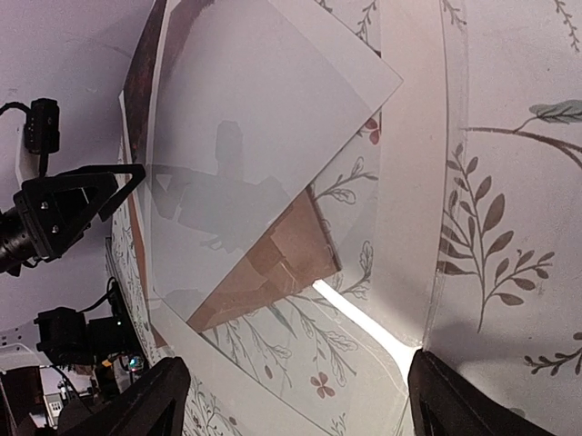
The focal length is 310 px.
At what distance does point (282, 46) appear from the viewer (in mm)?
141

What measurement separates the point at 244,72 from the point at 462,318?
0.535ft

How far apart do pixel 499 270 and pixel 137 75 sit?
0.443 m

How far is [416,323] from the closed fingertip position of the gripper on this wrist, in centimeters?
4.4

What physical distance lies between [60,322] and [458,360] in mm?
500

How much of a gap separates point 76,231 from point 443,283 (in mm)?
249

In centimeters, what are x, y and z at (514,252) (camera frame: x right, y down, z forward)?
(6.3, 1.0, 7.2)

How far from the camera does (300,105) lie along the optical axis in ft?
0.437

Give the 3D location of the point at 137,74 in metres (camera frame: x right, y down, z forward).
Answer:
(-0.211, -0.193, 0.357)

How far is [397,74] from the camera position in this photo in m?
0.097

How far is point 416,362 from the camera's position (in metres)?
0.088

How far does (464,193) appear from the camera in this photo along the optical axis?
8.4 cm

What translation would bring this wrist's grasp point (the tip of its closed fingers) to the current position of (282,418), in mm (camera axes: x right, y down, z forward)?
(-7, 64, 59)

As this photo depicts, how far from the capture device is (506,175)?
0.074m

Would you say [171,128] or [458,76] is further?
[171,128]

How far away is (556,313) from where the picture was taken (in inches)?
2.44

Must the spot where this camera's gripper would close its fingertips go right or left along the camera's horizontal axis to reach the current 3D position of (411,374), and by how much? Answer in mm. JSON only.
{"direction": "right", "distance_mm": 40}

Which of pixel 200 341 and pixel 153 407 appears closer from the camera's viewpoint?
pixel 153 407

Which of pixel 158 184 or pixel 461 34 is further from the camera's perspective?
pixel 158 184

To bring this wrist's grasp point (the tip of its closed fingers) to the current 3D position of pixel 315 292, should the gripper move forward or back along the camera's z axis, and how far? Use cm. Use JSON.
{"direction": "forward", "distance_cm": 3.8}

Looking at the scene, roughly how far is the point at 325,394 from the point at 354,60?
0.147 m

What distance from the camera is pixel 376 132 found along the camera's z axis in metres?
0.106

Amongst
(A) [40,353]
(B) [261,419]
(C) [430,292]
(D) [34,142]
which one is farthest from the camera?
(A) [40,353]

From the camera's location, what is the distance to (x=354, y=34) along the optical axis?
0.109 m

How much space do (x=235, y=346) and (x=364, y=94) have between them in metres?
0.162

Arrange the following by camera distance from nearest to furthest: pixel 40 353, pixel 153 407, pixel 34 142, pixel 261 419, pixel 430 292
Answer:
1. pixel 153 407
2. pixel 430 292
3. pixel 261 419
4. pixel 34 142
5. pixel 40 353

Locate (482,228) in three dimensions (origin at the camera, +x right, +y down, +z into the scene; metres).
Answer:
(0.056, 0.004, 0.080)
